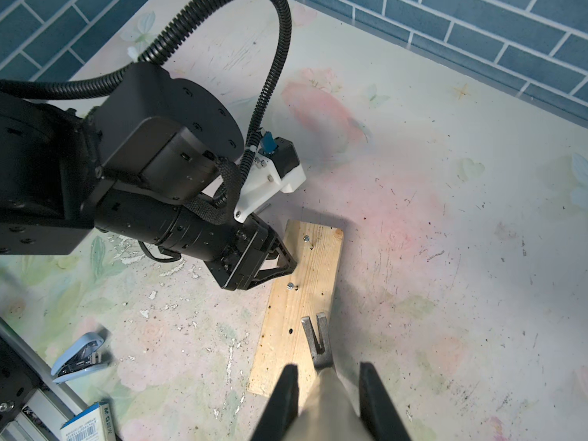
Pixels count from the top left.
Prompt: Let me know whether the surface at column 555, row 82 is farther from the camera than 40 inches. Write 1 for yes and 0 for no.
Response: 0

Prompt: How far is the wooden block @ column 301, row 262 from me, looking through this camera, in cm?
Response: 34.3 centimetres, roughly.

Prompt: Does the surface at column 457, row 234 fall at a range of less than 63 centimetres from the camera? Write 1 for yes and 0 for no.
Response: 1

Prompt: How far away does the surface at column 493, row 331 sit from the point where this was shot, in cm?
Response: About 31.4 centimetres from the camera.

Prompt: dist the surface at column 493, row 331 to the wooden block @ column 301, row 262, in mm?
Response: 266 millimetres or so.

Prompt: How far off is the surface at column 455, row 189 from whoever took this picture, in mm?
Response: 377 millimetres from the camera.

